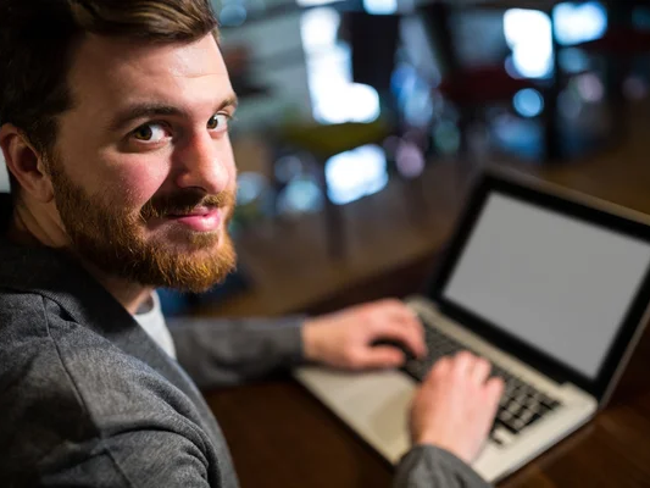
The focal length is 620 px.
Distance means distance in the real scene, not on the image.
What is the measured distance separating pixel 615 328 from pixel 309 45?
3.68 metres

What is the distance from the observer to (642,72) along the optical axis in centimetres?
442

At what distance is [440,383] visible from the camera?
85cm

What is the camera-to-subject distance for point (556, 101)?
11.1 ft

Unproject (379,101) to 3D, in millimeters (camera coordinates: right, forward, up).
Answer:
(322, 3605, 833)

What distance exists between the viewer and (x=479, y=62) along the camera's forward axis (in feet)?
12.4

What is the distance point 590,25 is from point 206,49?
4.19m

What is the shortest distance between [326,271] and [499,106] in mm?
1918

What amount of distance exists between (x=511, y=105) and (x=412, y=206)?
1094mm

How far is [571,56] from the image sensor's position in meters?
4.23

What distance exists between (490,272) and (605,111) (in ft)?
11.7

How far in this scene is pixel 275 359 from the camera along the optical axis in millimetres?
999

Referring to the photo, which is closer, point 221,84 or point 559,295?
point 221,84

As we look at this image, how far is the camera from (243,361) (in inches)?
39.5

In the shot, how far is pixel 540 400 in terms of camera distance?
836 mm

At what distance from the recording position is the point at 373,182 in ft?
12.1

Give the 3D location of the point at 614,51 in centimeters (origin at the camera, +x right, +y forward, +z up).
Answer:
(167, 355, 111)

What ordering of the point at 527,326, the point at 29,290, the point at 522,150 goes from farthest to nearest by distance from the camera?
the point at 522,150 > the point at 527,326 > the point at 29,290

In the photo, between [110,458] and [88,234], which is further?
[88,234]

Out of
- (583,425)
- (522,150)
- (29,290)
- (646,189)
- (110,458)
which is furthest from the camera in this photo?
(522,150)

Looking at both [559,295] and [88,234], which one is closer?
[88,234]

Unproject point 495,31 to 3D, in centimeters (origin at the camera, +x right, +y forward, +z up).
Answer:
(123, 443, 153)

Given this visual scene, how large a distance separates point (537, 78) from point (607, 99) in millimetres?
1048
